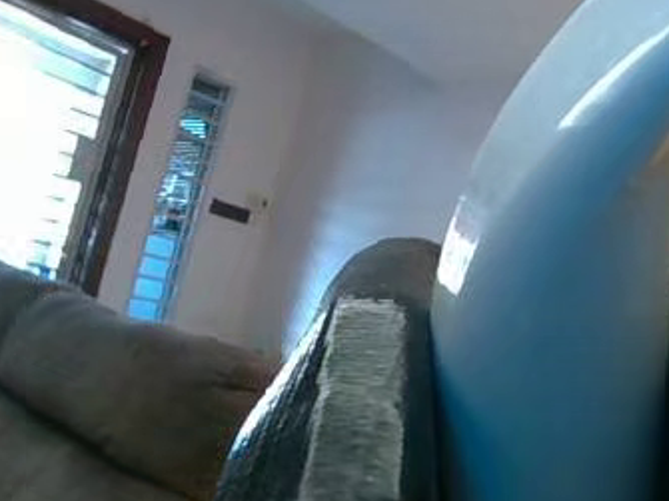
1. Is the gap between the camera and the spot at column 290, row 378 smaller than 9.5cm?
yes
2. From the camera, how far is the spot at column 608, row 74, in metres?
0.060
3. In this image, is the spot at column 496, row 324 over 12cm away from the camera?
no
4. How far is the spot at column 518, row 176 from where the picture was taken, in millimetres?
63
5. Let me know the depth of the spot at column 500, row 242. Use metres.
0.063
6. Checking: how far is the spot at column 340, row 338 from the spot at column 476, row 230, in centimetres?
1.5
